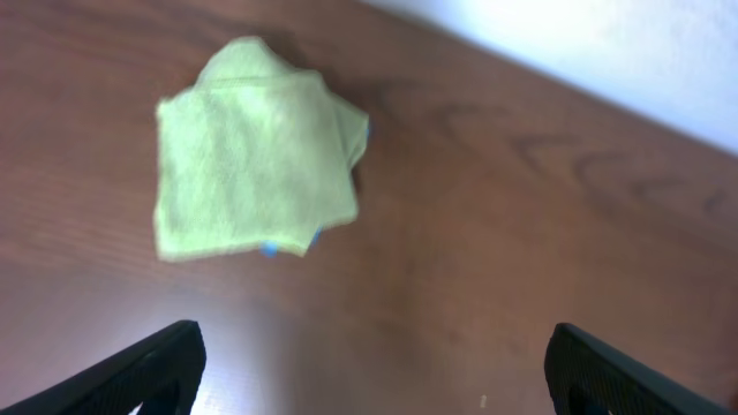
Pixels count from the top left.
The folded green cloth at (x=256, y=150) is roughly 18.3 cm across.
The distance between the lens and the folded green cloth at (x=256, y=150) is 31.0 cm.
